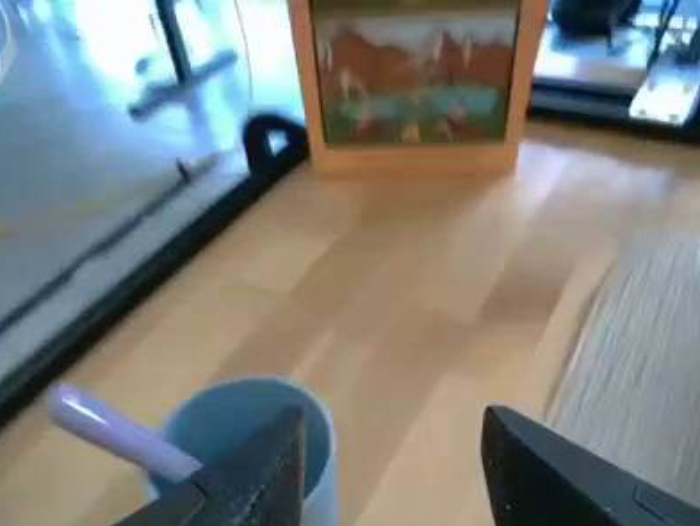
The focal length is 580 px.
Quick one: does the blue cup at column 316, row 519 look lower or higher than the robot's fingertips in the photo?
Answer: lower
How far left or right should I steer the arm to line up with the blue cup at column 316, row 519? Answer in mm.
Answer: 20 mm to the left
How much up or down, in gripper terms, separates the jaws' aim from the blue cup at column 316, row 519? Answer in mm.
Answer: 100 mm down
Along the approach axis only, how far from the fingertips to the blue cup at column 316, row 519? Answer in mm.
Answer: 98 mm
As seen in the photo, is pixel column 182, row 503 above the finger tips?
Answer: no
